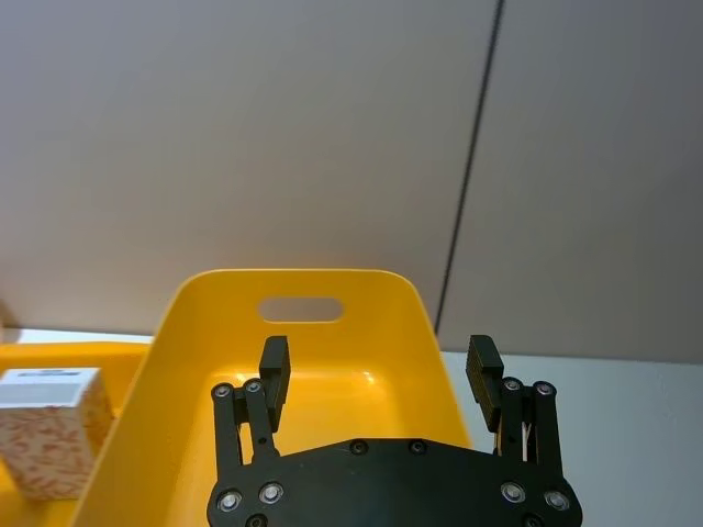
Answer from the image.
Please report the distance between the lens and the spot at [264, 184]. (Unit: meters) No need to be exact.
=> About 0.38 m
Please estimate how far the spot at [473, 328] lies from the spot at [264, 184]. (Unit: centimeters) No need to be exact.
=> About 26 cm
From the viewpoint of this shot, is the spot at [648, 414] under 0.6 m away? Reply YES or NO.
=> YES
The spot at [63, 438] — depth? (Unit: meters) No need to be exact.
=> About 0.29 m
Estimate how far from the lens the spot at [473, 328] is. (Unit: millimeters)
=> About 464 mm
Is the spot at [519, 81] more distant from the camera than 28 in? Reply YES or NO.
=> NO
